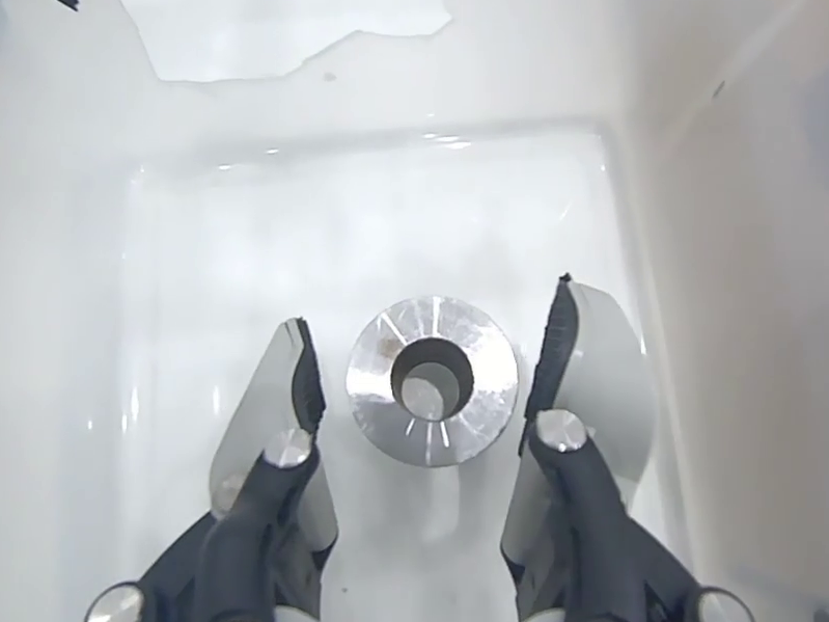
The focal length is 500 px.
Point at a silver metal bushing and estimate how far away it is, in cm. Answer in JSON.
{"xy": [433, 374], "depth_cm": 11.9}
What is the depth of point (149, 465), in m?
0.153
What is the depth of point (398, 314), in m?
0.113
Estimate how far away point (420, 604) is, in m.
0.147
